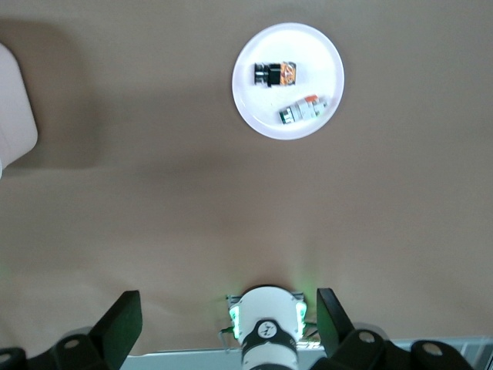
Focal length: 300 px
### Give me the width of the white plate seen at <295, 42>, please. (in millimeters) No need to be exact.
Around 186 mm

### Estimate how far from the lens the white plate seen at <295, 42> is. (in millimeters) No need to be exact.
Around 475 mm

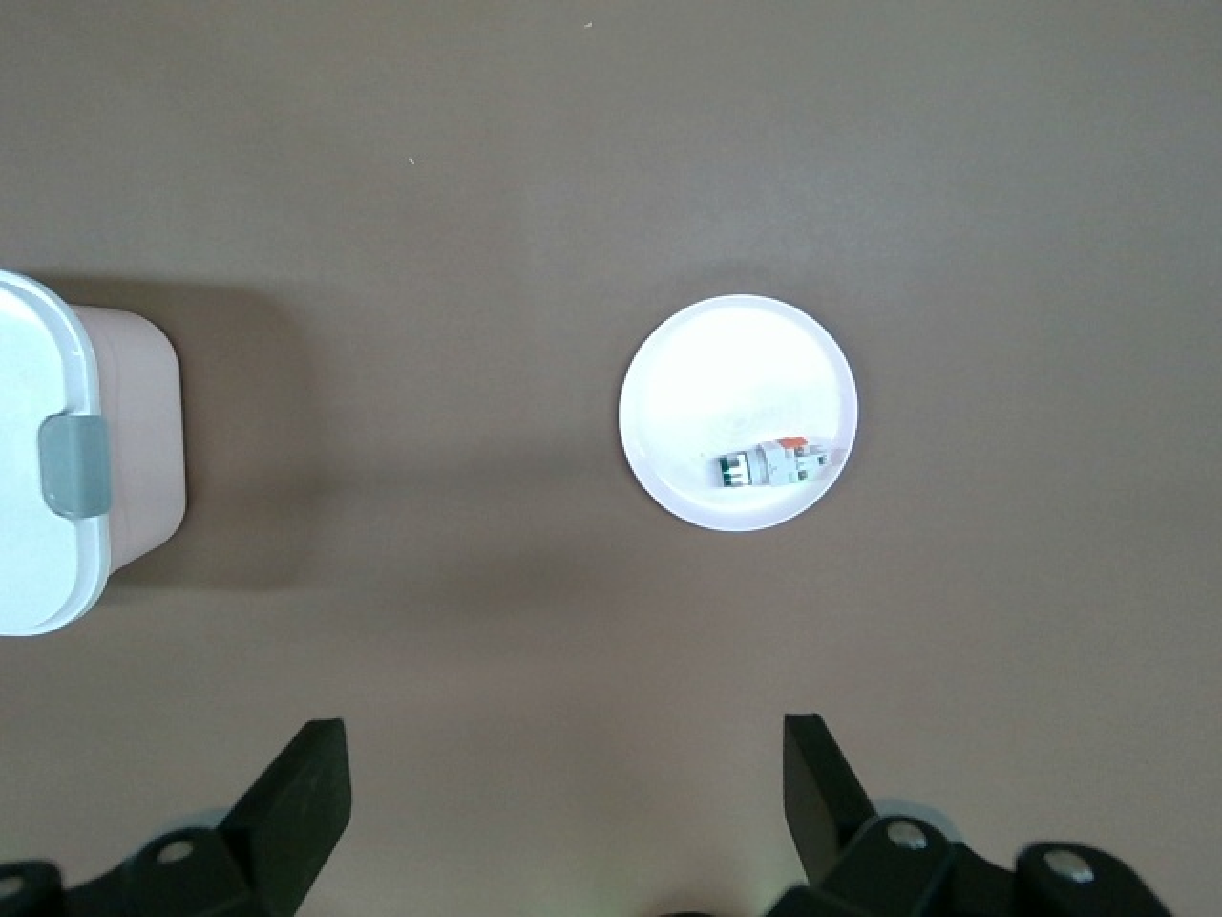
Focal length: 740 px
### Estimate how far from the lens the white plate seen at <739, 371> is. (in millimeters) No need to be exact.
Around 582 mm

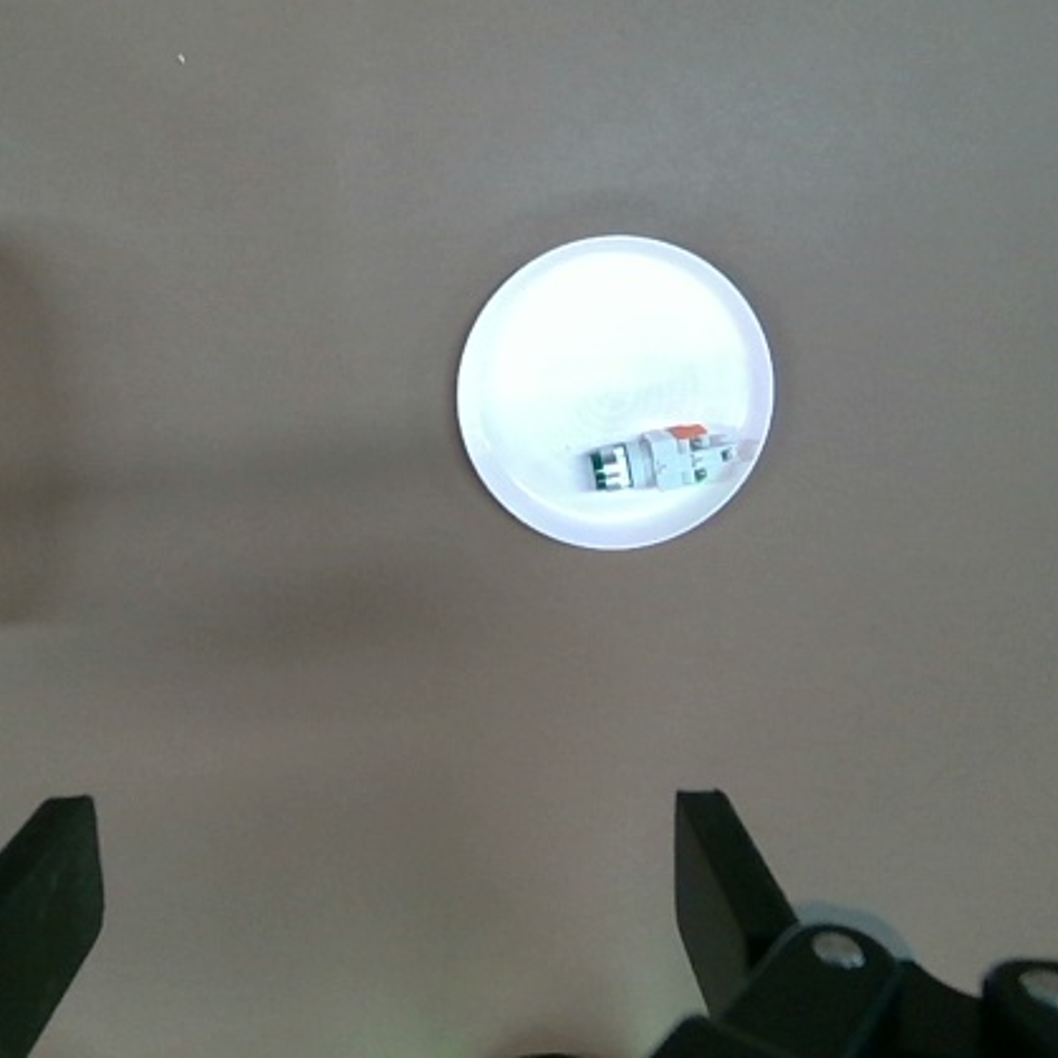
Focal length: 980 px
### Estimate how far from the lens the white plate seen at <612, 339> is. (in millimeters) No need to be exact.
Around 581 mm

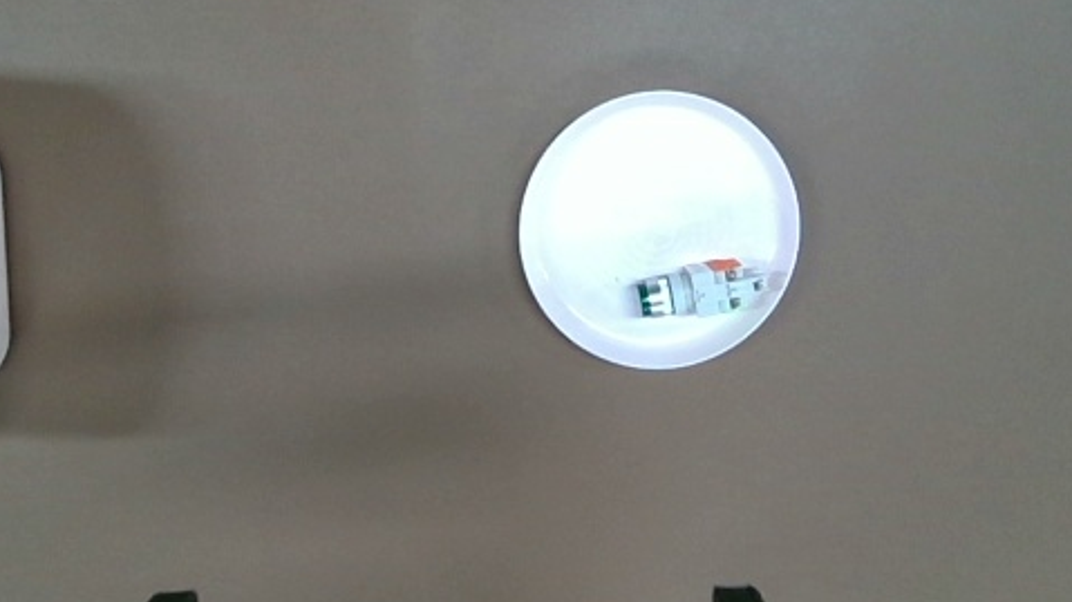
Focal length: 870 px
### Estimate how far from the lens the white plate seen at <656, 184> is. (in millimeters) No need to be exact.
Around 580 mm

